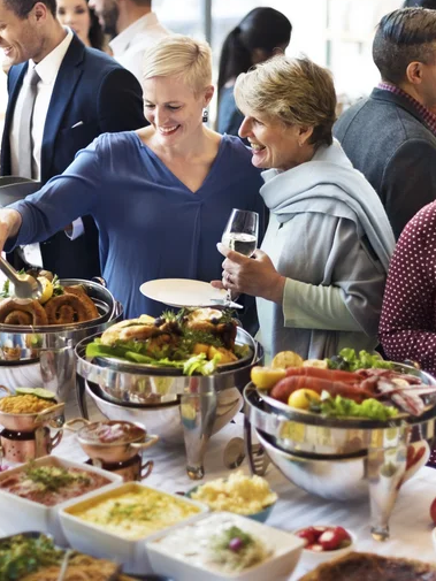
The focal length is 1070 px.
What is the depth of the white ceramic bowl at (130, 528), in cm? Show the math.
Edge pixels: (59, 511), (207, 511)
Real size ≈ 22.8 cm
Apparent size = 207 - 59 = 148 px
Depth = focal length × real size / apparent size = 1070 × 22.8 / 148 = 164.8 cm
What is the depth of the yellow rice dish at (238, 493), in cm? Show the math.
Edge pixels: (196, 487), (277, 499)
Real size ≈ 13.8 cm
Apparent size = √((277 - 196)² + (499 - 487)²) = 82 px
Depth = focal length × real size / apparent size = 1070 × 13.8 / 82 = 180.1 cm
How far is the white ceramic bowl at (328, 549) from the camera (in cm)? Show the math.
Edge pixels: (297, 536), (354, 536)
Real size ≈ 9.1 cm
Apparent size = 354 - 297 = 57 px
Depth = focal length × real size / apparent size = 1070 × 9.1 / 57 = 170.8 cm
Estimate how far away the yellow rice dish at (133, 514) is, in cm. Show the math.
Edge pixels: (64, 510), (202, 508)
Real size ≈ 22.2 cm
Apparent size = √((202 - 64)² + (510 - 508)²) = 138 px
Depth = focal length × real size / apparent size = 1070 × 22.2 / 138 = 172.1 cm
